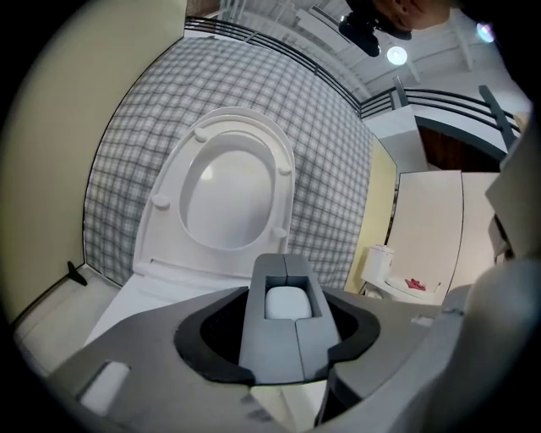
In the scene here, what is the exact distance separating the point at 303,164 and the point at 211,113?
50.6cm

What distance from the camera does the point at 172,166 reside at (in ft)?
0.77

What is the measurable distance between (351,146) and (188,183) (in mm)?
1094

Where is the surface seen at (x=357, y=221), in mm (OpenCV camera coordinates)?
(699, 24, 943)

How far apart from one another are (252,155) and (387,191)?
5.282 feet

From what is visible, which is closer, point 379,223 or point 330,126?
point 330,126

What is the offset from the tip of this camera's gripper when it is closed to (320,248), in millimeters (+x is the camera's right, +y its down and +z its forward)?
(301, 142, 682)

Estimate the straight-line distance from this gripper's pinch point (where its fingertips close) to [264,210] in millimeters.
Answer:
273

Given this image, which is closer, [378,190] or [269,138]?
[269,138]

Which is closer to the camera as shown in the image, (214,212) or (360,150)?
(214,212)

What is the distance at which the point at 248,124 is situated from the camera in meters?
0.32

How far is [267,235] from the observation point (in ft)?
1.08

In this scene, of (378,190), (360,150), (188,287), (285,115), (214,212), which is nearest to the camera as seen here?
(188,287)

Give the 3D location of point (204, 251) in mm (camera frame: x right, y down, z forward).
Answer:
(-155, 76, 265)

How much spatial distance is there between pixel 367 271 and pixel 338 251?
383 millimetres

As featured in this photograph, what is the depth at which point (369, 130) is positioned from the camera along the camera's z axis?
3.106 ft

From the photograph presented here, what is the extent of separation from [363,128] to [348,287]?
1515mm

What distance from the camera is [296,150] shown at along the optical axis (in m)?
0.64

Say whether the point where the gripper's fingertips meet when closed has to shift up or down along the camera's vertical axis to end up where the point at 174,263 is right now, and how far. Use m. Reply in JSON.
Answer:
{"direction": "down", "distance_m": 0.051}

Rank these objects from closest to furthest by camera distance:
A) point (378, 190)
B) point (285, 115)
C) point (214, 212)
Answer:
1. point (214, 212)
2. point (285, 115)
3. point (378, 190)

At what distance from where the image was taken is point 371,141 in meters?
0.96

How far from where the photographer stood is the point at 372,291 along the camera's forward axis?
2.901 feet

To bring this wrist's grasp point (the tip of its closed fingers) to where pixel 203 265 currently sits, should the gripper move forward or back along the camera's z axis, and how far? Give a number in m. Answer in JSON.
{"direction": "forward", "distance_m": 0.157}

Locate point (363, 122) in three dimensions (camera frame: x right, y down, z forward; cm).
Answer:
(85.2, -91.5, 89.1)

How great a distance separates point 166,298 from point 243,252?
7.73 inches

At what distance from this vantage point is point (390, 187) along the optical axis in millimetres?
1204

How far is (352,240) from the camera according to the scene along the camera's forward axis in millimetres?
943
